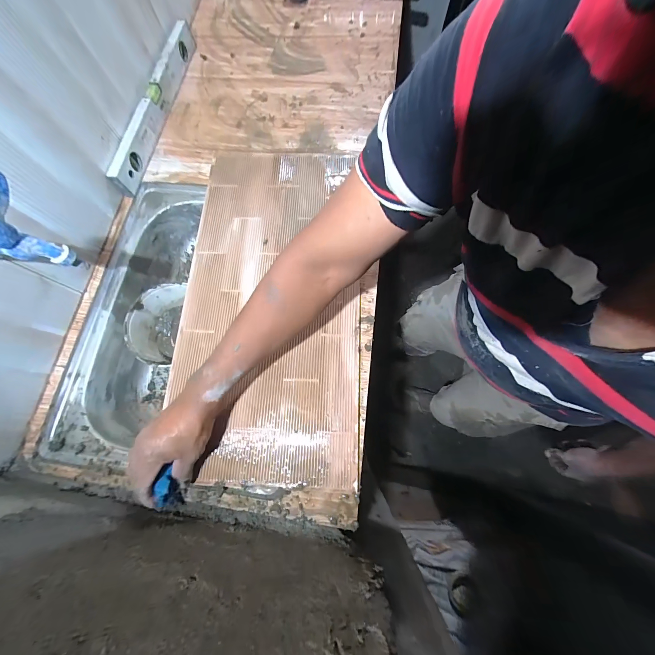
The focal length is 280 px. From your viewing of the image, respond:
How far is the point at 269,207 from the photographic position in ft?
1.741

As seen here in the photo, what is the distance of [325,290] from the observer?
0.336 m

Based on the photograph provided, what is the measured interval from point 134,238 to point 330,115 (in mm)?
483

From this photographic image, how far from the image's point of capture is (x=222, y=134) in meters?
0.593

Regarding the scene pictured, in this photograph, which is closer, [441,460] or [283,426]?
[283,426]

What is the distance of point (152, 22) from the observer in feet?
1.924

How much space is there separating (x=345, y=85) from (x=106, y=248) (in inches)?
24.09

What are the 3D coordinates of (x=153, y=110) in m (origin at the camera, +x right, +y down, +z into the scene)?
(-0.362, -0.452, 0.575)

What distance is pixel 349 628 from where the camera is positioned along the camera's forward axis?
226 millimetres

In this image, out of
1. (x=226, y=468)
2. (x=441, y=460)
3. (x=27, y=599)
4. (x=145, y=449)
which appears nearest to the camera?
(x=27, y=599)

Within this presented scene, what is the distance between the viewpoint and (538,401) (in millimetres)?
387

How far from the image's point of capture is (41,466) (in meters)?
0.426

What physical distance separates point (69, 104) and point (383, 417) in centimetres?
138.0

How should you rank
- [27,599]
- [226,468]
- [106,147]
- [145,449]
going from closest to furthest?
[27,599] → [145,449] → [226,468] → [106,147]

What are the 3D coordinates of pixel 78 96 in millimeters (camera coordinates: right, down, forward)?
(-407, -376, 451)

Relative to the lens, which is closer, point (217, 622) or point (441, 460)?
point (217, 622)

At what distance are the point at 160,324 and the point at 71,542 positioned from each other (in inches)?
15.66

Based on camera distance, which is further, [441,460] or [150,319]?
[441,460]

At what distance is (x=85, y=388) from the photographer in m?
0.456

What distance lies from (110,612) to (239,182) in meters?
0.608

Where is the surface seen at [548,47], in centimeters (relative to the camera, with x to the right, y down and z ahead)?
(10.8, -13.7, 13.5)

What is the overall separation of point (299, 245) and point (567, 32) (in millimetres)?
229

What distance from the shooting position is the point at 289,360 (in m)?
0.437
